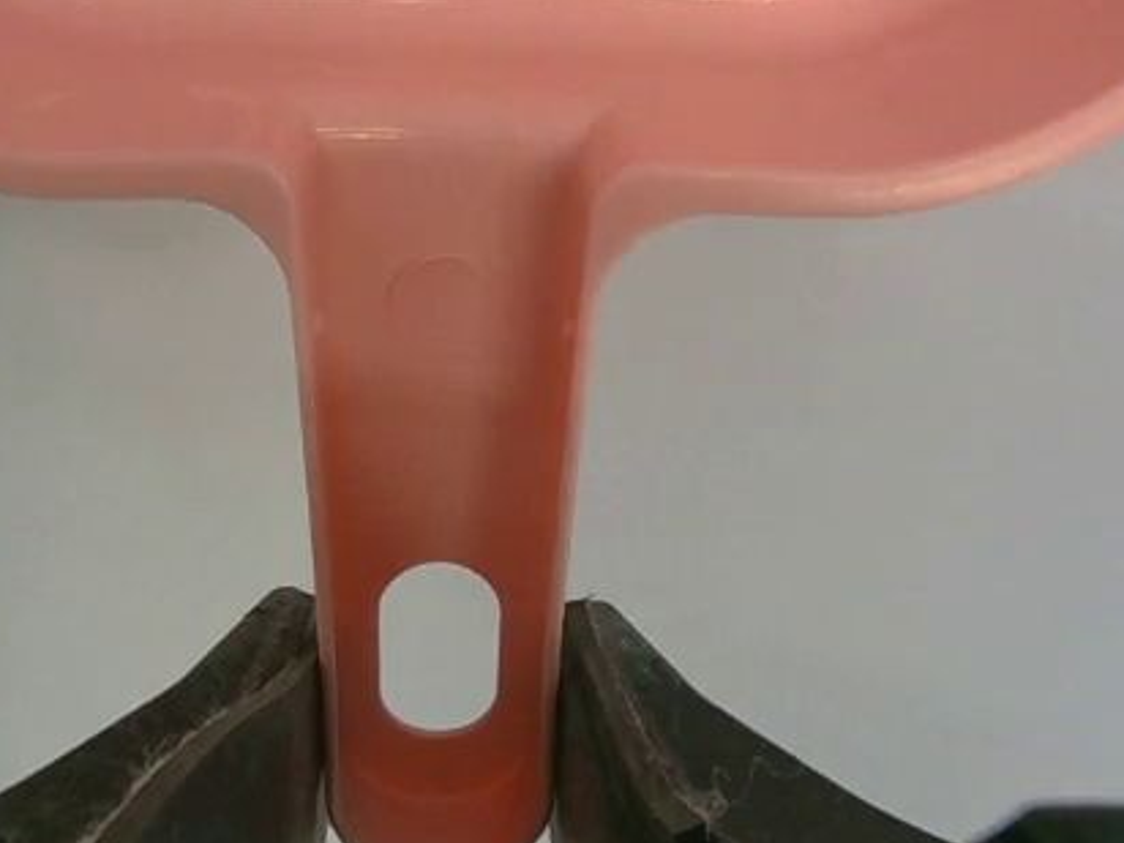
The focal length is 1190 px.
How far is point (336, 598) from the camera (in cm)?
11.8
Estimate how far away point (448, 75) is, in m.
0.104
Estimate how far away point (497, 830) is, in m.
0.127
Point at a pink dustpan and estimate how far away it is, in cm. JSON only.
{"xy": [473, 42], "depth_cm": 10.8}
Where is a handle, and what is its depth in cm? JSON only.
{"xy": [440, 252], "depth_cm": 10.1}
